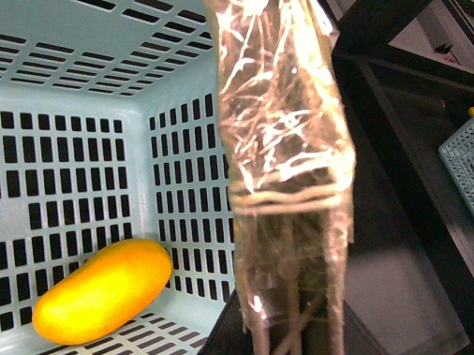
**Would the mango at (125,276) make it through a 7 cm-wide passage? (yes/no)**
yes

